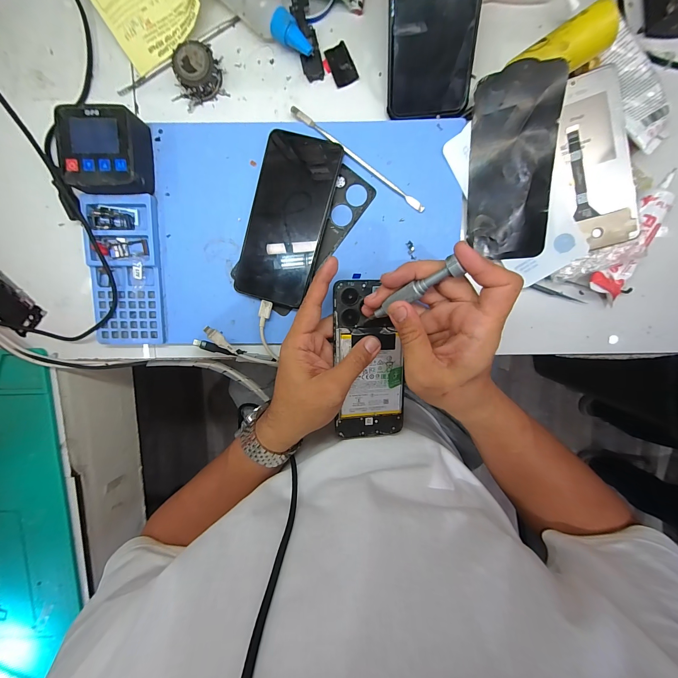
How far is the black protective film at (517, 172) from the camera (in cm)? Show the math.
Edges: (525, 58), (495, 260)
Physical span parallel to the image plane ≈ 19.6 cm
Apparent span = √((525 - 495)² + (260 - 58)²) = 204 px
Focal length ≈ 300 px
Depth = focal length × physical span / apparent span = 300 × 19.6 / 204 = 28.8 cm
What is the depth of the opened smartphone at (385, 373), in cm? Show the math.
Edges: (367, 279), (370, 436)
Physical span parallel to the image plane ≈ 16.1 cm
Apparent span = √((370 - 367)² + (436 - 279)²) = 157 px
Depth = focal length × physical span / apparent span = 300 × 16.1 / 157 = 30.8 cm
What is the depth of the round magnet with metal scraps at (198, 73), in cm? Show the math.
Edges: (189, 40), (206, 102)
Physical span parallel to the image plane ≈ 6.2 cm
Apparent span = √((206 - 189)² + (102 - 40)²) = 64 px
Depth = focal length × physical span / apparent span = 300 × 6.2 / 64 = 29.1 cm
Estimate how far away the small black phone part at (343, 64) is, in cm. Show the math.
Edges: (333, 47), (349, 84)
Physical span parallel to the image plane ≈ 4.1 cm
Apparent span = √((349 - 333)² + (84 - 47)²) = 40 px
Depth = focal length × physical span / apparent span = 300 × 4.1 / 40 = 30.8 cm
